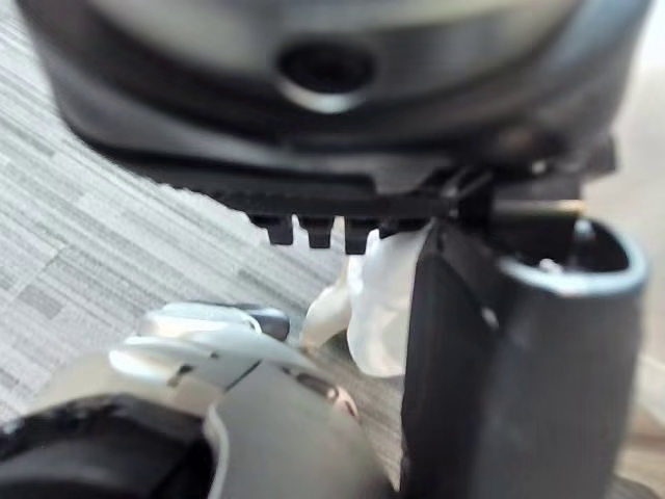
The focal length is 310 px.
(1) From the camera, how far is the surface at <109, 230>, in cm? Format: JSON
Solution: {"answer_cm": 59.6}
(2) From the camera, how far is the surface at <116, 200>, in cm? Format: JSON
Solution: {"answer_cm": 60.5}
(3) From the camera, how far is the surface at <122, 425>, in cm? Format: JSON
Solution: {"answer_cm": 8.9}
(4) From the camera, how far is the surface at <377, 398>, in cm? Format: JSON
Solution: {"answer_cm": 61.6}
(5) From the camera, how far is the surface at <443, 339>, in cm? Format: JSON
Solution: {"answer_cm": 6.1}
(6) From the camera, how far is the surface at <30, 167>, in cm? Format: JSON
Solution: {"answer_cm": 59.7}
